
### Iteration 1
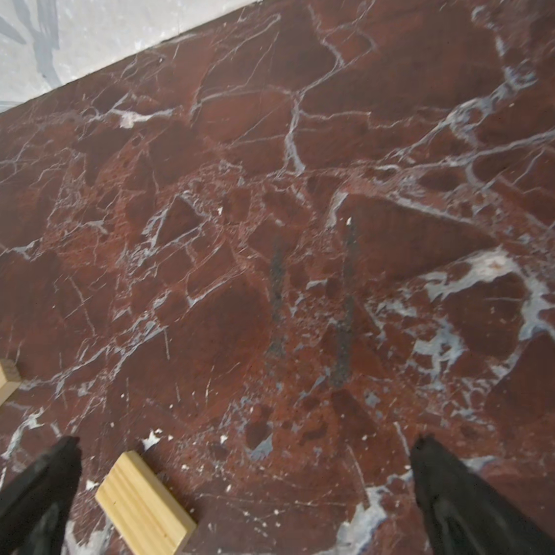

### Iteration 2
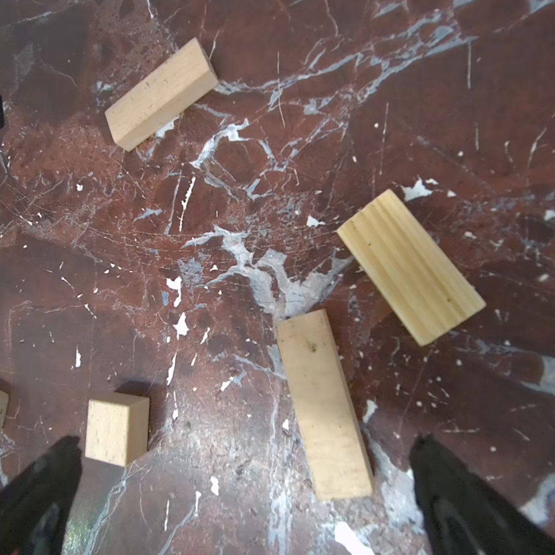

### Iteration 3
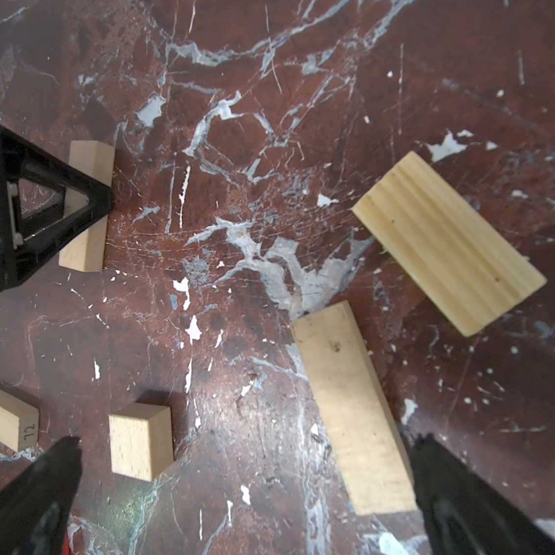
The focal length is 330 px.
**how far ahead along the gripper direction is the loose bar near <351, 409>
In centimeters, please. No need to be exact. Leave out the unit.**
3

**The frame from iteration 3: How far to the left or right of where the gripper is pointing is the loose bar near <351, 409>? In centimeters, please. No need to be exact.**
right 5

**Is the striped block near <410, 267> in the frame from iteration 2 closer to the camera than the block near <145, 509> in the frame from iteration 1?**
yes

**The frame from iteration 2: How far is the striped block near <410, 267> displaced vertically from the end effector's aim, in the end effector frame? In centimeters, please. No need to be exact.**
up 2

